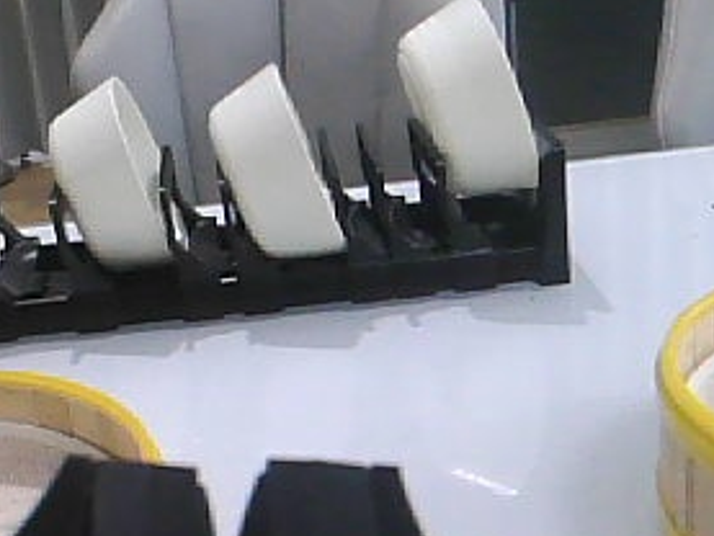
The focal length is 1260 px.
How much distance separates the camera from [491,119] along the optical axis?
70.4 centimetres

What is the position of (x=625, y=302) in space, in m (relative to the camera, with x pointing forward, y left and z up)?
(0.693, -0.142, -0.019)

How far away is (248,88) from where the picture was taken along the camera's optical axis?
720 mm

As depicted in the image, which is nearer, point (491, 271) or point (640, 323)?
point (640, 323)

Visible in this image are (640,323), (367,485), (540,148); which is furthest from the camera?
(540,148)

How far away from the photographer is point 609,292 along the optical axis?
0.710 meters

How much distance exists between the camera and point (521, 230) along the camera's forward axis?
72.2 centimetres

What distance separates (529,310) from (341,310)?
103 millimetres

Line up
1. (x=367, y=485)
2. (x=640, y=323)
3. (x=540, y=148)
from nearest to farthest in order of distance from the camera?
(x=367, y=485)
(x=640, y=323)
(x=540, y=148)

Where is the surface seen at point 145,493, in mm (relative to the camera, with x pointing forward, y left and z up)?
(105, 18, -19)

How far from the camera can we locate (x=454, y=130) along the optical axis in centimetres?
70.3

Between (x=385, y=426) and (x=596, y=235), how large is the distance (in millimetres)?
269

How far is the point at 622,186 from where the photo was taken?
88.3cm

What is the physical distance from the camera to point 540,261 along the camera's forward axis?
2.356 feet

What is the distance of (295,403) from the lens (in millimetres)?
609

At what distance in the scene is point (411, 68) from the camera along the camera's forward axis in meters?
0.719

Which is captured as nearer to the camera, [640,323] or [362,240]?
[640,323]

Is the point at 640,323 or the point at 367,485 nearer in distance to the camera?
the point at 367,485

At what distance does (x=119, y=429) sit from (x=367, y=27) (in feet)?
3.699

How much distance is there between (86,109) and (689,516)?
425mm

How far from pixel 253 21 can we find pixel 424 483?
1126mm

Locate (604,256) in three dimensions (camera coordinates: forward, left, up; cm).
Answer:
(76.1, -14.4, 0.7)

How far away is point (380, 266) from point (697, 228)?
21.1 centimetres
